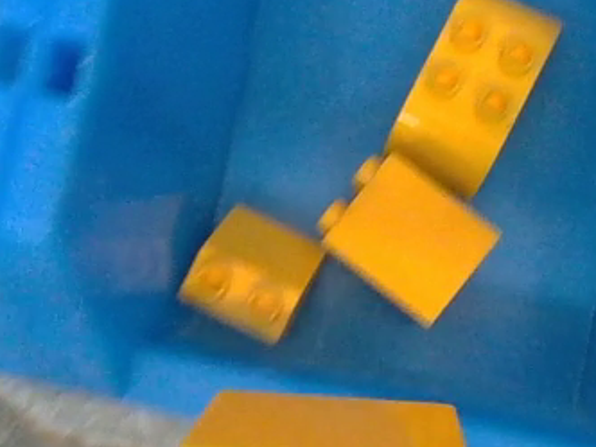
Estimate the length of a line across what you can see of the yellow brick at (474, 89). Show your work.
Physical size ≈ 3.1 cm
Endpoints: (426, 64), (518, 112)
Apparent size = √((518 - 426)² + (112 - 64)²) = 104 px
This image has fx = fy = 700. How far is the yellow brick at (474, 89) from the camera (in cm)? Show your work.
Depth = focal length · physical size / apparent size = 700 · 3.1 / 104 = 20.9 cm
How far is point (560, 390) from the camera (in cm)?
22.0
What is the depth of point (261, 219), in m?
0.217
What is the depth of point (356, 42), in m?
0.231
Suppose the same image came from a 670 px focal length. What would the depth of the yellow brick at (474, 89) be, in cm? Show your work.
Depth = focal length · physical size / apparent size = 670 · 3.1 / 104 = 20.0 cm
